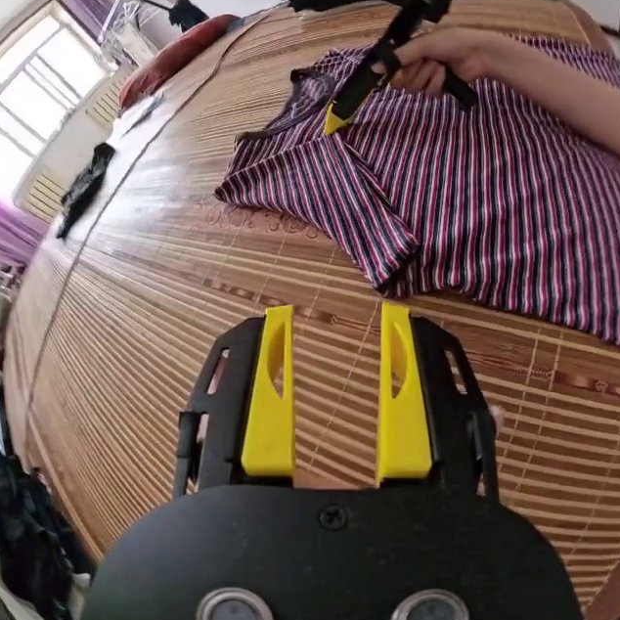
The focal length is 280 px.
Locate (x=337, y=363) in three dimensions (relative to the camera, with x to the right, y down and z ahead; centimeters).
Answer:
(2.5, 4.9, 25.1)

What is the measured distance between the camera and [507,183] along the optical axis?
0.225 m

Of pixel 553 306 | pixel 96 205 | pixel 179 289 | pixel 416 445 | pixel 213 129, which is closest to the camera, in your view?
pixel 416 445

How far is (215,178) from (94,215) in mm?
587

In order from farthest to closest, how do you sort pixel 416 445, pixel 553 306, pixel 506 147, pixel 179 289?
pixel 179 289 → pixel 506 147 → pixel 553 306 → pixel 416 445

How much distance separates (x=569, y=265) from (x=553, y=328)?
0.204ft

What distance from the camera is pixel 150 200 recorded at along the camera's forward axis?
526 millimetres

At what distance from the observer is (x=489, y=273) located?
0.676ft

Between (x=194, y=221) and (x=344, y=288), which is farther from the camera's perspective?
(x=194, y=221)

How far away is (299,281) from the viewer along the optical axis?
29.8 centimetres

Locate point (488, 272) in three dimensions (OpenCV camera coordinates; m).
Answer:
(0.155, -0.033, 0.206)

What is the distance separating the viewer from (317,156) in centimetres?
33.8

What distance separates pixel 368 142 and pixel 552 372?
1.116ft

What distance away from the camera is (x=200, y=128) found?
56.3cm

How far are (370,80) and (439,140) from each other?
118mm

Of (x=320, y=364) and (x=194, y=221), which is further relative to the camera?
(x=194, y=221)

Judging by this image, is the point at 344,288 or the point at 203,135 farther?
the point at 203,135

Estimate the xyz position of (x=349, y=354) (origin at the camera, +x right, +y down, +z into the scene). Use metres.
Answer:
(0.036, 0.041, 0.250)

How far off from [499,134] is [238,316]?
0.395m

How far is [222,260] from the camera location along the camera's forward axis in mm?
360

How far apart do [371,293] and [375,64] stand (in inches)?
11.31

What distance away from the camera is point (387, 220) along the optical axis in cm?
26.2

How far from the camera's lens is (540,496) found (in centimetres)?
14.0
